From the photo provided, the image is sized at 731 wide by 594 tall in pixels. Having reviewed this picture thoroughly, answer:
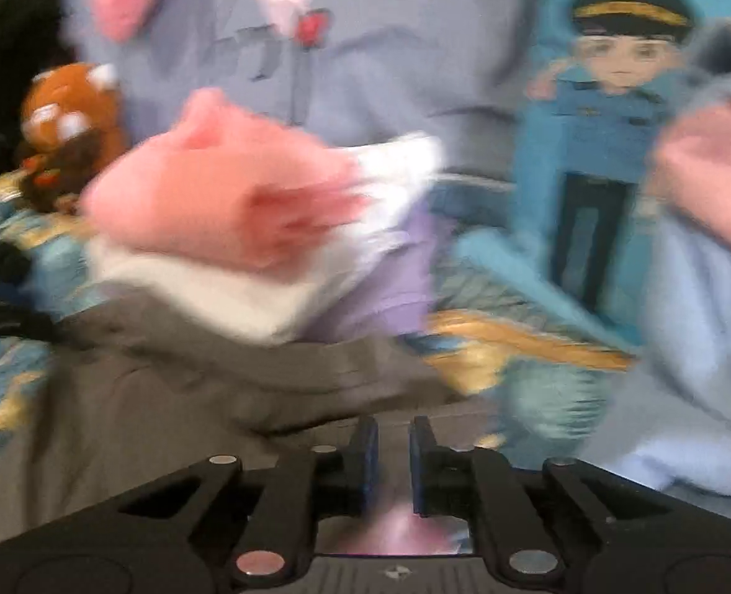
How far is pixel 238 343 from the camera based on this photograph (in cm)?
22.7

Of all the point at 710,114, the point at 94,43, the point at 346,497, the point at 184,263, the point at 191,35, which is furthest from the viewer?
the point at 94,43

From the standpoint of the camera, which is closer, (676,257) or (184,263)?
(676,257)

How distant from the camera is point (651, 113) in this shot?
0.238 meters

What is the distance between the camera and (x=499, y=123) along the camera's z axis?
0.399m

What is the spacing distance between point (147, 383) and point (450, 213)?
28.5 centimetres

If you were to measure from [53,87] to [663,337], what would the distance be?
0.727m

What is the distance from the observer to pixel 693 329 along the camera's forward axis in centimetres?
19.9

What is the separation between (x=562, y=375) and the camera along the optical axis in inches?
9.98

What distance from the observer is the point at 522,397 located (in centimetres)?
24.4

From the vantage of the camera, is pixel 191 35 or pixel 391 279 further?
pixel 191 35

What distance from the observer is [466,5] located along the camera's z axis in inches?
14.62

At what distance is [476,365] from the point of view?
0.265m

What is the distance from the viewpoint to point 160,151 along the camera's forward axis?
0.283m

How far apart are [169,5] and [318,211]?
0.541 meters

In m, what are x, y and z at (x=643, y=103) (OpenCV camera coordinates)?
(0.178, -0.129, 0.241)

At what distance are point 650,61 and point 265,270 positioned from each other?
11.19 inches

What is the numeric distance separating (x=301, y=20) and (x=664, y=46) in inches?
15.17

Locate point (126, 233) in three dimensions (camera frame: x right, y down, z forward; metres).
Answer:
(-0.149, -0.041, 0.258)

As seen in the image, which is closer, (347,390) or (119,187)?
(347,390)

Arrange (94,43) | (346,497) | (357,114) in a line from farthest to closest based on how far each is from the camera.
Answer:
(94,43), (357,114), (346,497)

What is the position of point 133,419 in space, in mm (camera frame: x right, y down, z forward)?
(-118, 59, 204)

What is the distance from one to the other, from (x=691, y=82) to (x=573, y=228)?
0.129m
